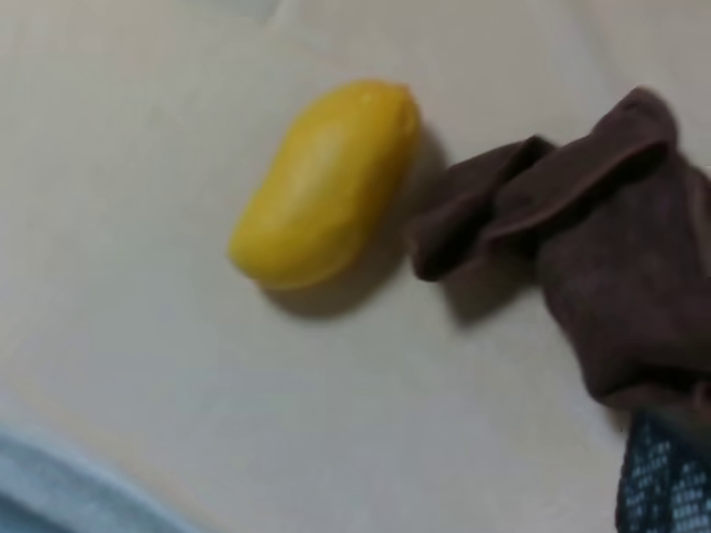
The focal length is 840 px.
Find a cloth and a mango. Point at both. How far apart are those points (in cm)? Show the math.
Cloth: pixel (607, 255), depth ≈ 36.0 cm
Mango: pixel (325, 182), depth ≈ 39.3 cm
Difference across the image ≈ 12.2 cm
Depth difference = 39.3 - 36.0 = 3.3 cm
Total distance = sqrt(difference across the image^2 + depth difference^2) = sqrt(12.2^2 + 3.3^2) = 12.6 cm
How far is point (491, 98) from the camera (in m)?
0.441
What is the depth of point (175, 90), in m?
0.482
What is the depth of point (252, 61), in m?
0.477
